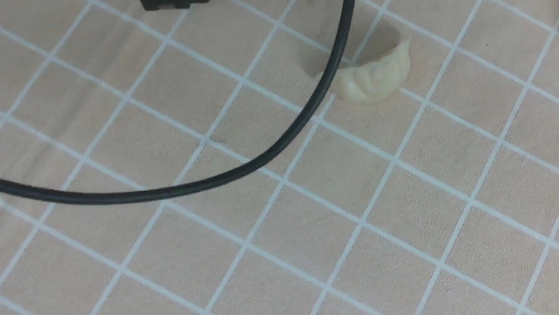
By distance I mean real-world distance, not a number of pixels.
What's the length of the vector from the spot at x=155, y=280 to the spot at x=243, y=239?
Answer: It comes to 4.8 centimeters.
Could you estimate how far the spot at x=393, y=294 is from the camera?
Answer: Its depth is about 33.1 centimeters.
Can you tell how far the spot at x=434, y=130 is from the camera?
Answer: The spot at x=434, y=130 sits about 35.6 centimeters away.
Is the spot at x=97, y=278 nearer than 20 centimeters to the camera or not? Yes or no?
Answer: No.
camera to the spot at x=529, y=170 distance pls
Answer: Approximately 34.7 centimeters.
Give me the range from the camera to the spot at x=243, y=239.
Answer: I'd estimate 34.3 centimeters.
